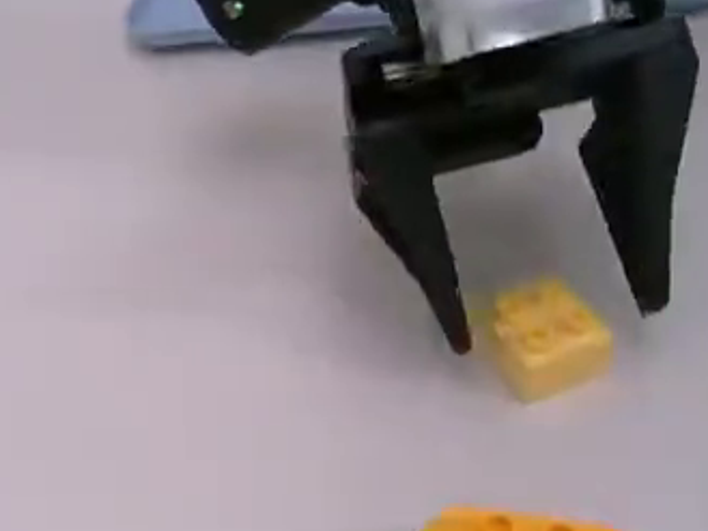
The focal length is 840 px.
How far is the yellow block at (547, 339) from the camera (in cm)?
29.2
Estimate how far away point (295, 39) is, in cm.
49.9
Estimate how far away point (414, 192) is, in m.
0.263
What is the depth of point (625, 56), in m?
0.251
